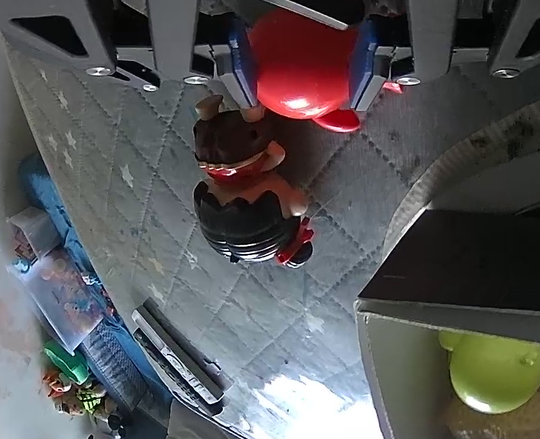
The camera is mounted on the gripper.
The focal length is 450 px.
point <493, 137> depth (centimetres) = 17.2
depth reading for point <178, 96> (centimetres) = 28.6
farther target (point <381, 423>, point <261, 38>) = point <381, 423>
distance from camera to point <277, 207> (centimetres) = 23.6
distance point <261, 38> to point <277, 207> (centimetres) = 9.6
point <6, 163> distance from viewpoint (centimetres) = 175.4
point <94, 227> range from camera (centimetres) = 52.9
